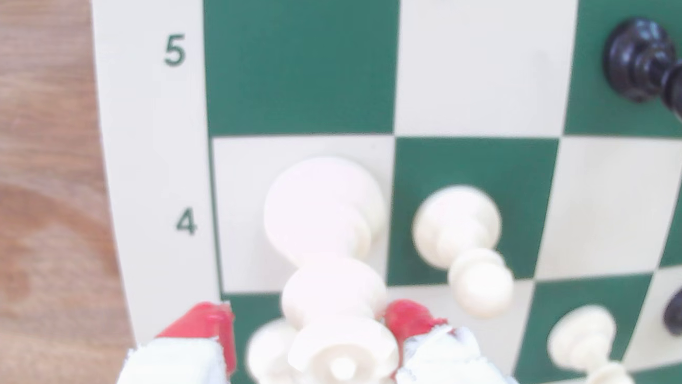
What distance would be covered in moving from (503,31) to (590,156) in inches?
1.47

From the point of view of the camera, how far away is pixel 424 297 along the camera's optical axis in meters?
0.151

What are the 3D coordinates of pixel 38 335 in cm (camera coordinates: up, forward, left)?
(-3.8, 14.9, 7.9)

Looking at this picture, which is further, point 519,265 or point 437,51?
point 519,265

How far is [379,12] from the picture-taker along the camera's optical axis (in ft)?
0.393

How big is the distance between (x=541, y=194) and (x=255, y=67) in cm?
6.9

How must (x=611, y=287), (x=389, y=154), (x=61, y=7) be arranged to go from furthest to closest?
(x=611, y=287), (x=389, y=154), (x=61, y=7)

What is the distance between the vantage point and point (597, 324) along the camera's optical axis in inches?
6.08

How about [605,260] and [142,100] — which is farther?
[605,260]

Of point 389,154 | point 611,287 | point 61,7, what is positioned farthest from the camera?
point 611,287

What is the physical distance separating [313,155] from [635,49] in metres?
0.073

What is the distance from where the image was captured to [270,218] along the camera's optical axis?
132 mm

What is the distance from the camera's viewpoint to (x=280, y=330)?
0.146 m

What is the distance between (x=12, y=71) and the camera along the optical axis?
0.118 metres

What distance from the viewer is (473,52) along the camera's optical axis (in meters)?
0.125

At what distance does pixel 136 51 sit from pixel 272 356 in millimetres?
73

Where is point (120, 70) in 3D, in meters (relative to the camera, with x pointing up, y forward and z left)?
(0.024, 0.120, 0.043)

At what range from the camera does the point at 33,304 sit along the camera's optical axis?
14.4cm

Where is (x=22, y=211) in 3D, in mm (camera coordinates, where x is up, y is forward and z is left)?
(-4, 132, 73)

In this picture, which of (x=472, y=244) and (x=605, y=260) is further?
(x=605, y=260)

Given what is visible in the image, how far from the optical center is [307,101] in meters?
0.127
